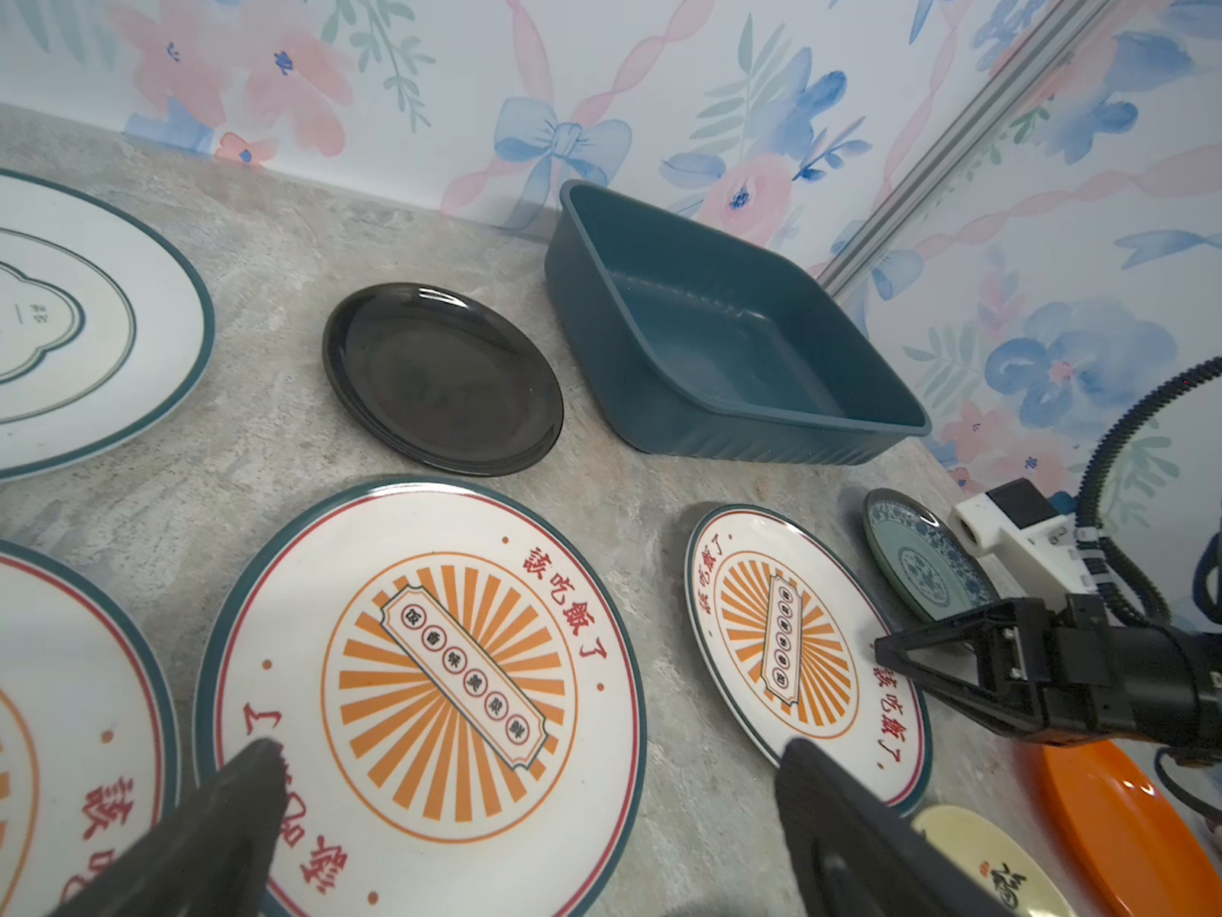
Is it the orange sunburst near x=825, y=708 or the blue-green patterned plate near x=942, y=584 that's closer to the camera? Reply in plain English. It's the orange sunburst.
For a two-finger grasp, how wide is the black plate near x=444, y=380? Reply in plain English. Roughly 14.6 cm.
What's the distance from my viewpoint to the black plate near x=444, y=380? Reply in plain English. 32.6 cm from the camera.
